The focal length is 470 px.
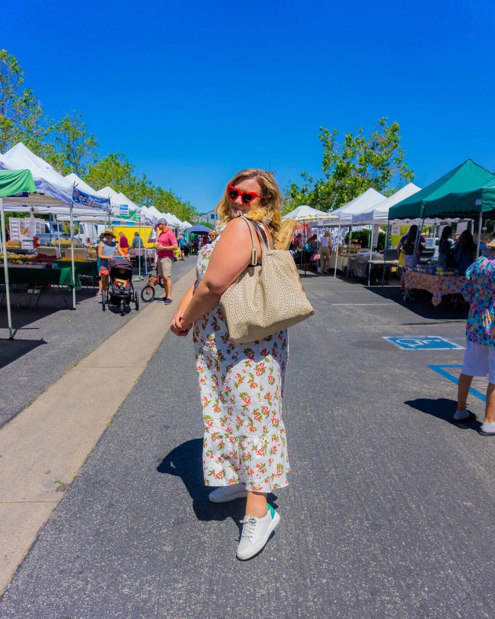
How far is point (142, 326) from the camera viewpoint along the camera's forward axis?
28.6 feet

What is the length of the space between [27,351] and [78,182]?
19.0ft

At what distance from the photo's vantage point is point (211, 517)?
275cm

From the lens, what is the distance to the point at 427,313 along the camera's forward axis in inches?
416

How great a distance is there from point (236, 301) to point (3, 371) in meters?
4.54

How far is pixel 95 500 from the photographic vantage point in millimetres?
2900

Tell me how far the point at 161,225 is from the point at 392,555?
1062cm

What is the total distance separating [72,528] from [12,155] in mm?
8885

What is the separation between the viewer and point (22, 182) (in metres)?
6.52

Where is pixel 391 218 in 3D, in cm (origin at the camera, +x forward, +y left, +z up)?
(1377, -423, 266)

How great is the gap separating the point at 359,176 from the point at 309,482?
1272 inches

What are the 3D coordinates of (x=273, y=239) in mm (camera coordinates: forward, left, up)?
(2348, -130, 348)

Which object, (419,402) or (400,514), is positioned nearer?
(400,514)

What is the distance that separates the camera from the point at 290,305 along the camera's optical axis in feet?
7.03

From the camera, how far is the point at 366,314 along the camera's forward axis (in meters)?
10.3

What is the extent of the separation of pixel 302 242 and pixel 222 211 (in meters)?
26.0

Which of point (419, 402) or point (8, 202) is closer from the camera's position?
point (419, 402)

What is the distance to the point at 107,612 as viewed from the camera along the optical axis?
6.68 ft

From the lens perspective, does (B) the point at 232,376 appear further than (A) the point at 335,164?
No

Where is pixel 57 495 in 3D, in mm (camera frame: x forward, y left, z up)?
(2967, 1197, -1176)

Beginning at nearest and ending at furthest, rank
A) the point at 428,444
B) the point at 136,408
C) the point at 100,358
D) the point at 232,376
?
1. the point at 232,376
2. the point at 428,444
3. the point at 136,408
4. the point at 100,358

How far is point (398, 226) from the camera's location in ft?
76.2

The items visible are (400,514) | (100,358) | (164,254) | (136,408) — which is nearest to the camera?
(400,514)
